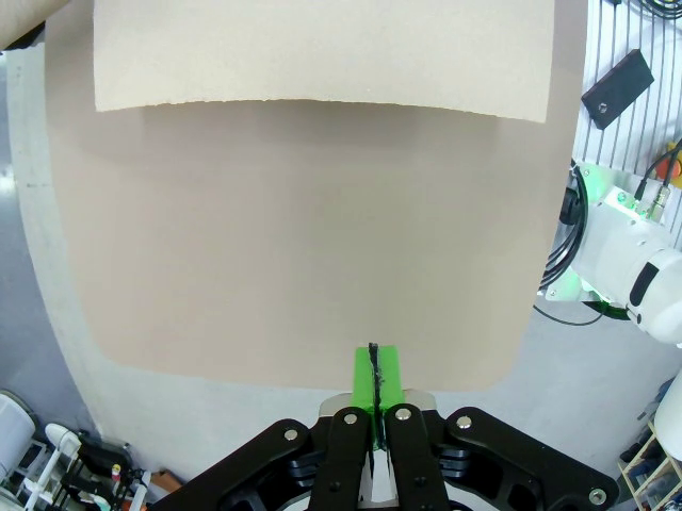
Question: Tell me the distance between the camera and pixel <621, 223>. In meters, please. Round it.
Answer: Pixel <621, 223> has a depth from the camera of 0.5 m.

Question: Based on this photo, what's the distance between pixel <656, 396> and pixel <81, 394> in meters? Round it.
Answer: Measured point to point, pixel <656, 396> and pixel <81, 394> are 3.6 m apart.

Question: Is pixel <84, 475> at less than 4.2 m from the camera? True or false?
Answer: true

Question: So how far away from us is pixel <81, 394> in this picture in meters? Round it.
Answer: The photo places pixel <81, 394> at a depth of 1.8 m.

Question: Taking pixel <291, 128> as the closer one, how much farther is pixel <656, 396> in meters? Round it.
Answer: The additional distance from the camera to pixel <656, 396>, beyond pixel <291, 128>, is 1.5 m.

